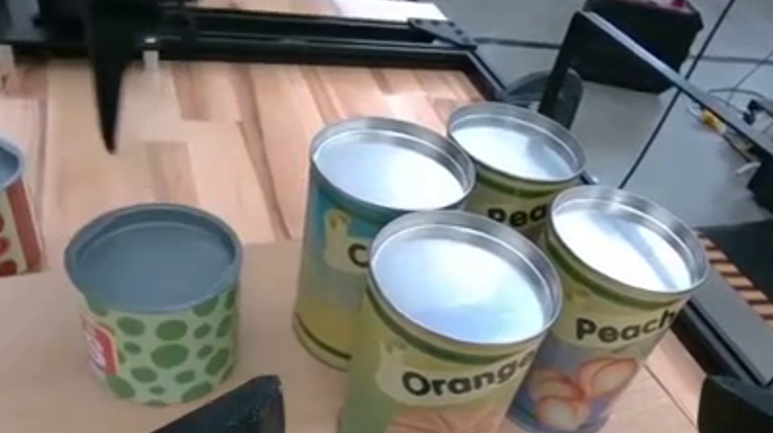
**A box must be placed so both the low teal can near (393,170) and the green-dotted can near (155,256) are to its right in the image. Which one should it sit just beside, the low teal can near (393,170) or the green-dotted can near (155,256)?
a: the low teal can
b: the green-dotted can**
b

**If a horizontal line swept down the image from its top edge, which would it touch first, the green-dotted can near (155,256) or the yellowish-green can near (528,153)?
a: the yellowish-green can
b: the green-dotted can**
a

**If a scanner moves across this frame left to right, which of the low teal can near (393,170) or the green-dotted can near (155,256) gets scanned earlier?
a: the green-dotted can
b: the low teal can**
a

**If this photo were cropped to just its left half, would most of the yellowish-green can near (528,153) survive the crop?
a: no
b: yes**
a

